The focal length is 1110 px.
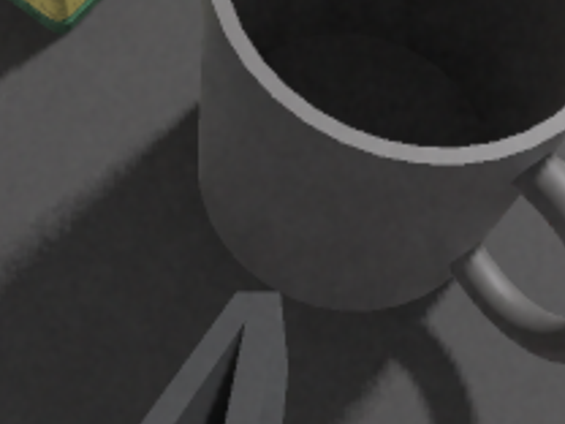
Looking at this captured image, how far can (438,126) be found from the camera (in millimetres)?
289

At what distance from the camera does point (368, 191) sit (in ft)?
0.65

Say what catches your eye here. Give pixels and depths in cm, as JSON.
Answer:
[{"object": "mug", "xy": [419, 36], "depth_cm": 28.8}]

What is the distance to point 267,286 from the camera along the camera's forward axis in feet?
0.90

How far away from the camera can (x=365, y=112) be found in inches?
11.35

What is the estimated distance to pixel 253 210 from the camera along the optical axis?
0.24 metres
